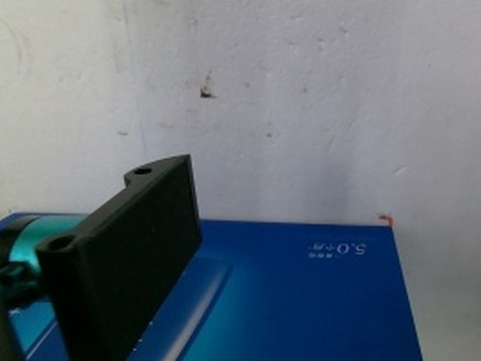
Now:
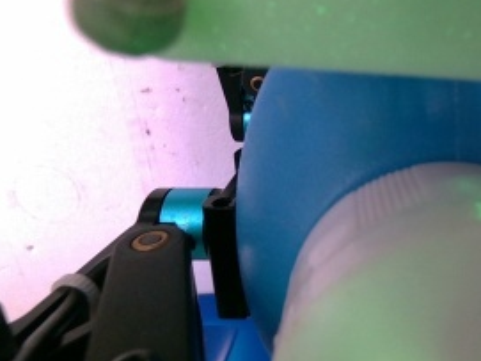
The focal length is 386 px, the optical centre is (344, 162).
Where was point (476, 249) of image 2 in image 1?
out of view
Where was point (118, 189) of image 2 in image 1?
[77, 49]
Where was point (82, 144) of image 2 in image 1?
out of view
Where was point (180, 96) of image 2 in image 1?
out of view
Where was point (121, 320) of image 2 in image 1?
out of view
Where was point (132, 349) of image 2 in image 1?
moved
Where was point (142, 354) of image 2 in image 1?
out of view
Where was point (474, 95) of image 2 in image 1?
out of view
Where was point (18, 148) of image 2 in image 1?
out of view
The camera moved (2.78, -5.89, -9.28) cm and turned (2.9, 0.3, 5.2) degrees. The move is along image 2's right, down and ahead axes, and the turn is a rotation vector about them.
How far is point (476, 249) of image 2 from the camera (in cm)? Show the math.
Match in image 1: out of view, so can't triangulate
Depth ≈ 5.8 cm
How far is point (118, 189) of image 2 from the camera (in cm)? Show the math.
Match in image 1: (77, 49)
Lens distortion: small
Without the rotation = (77, 49) rotated by (-2.9, -0.3, -5.2) degrees = (69, 94)
Shift in y = 94 − 189 = -95 px
Pixels from centre = 94 − 162 = -68 px
Depth = (focal length × move down − pixels from centre × move ahead) / shift = (386 × (-5.89) − (-68) × (-9.28)) / (-95) = (-2273.54 − 631.04) / (-95) = -2904.58 / (-95) = 30.6 cm
